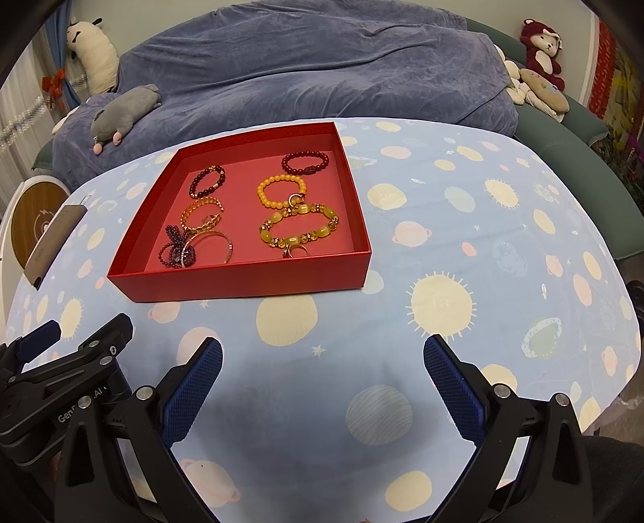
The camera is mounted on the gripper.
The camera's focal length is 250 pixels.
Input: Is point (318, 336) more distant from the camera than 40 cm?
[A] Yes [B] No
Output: B
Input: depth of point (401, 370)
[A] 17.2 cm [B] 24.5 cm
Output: A
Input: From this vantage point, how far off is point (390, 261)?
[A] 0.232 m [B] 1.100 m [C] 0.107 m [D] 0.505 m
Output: A
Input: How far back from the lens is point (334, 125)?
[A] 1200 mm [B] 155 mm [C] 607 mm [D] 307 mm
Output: D
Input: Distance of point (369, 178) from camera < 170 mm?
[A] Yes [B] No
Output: B
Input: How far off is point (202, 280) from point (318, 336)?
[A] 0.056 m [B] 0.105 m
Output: B
